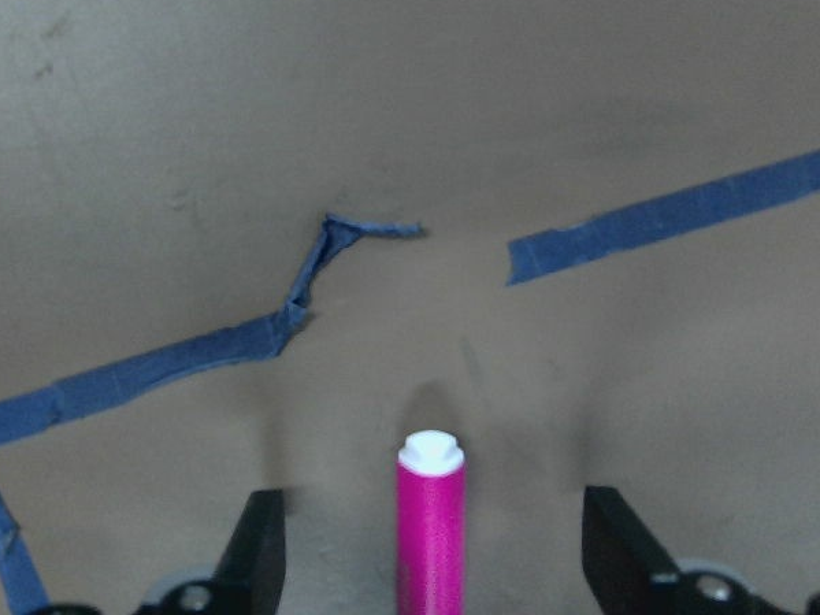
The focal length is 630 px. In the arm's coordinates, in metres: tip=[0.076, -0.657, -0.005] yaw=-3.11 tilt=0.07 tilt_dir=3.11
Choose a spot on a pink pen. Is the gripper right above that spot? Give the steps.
Pink pen: pixel (430, 532)
Going straight down, the gripper lands at: (432, 520)
Gap right in the picture ≈ -0.003 m
Gap up in the picture ≈ 0.004 m
Picture right, in the arm's axes = (cos(yaw), sin(yaw)) = (cos(-3.11), sin(-3.11)) = (-1.000, -0.032)
Picture up, in the arm's axes = (-sin(yaw), cos(yaw)) = (0.032, -1.000)
Move = gap right * picture right + gap up * picture up = -0.003 * (-1.000, -0.032) + 0.004 * (0.032, -1.000) = (0.003, -0.004) m
Goal = tip + move = (0.076, -0.657) + (0.003, -0.004) = (0.079, -0.661) m
Distance to move = sqrt(0.003^2 + (-0.004)^2) = 0.005 m
Lined up (within 0.02 m)? 0.005 < 0.02, so yes
